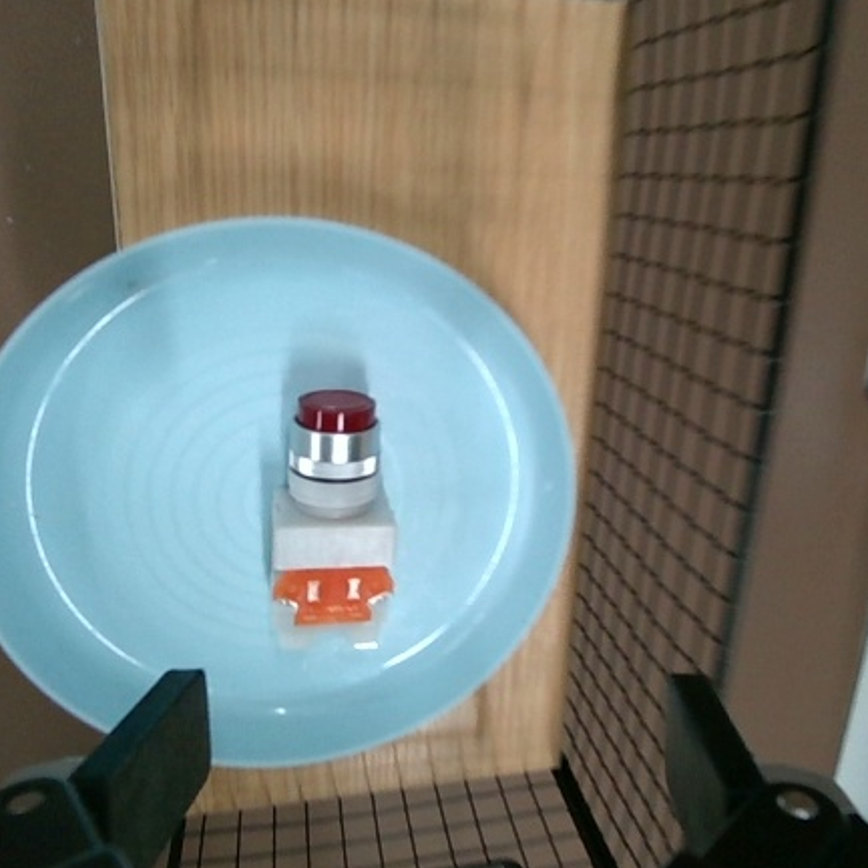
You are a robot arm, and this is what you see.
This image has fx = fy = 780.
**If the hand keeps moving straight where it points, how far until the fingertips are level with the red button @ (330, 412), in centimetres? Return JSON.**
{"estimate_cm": 6.8}

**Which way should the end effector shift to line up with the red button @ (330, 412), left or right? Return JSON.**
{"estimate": "left"}

